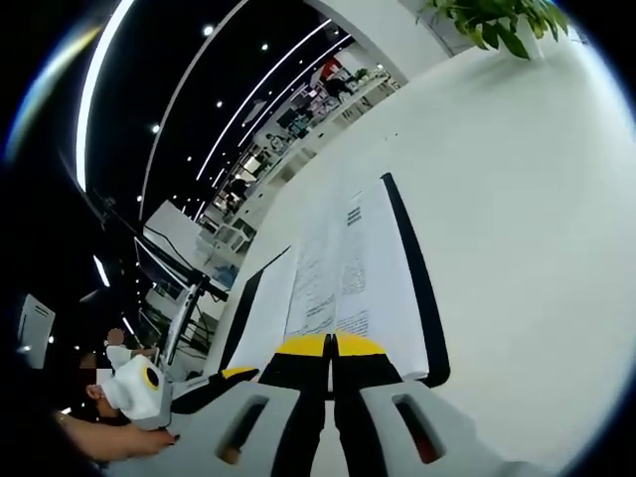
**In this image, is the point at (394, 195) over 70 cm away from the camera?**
no

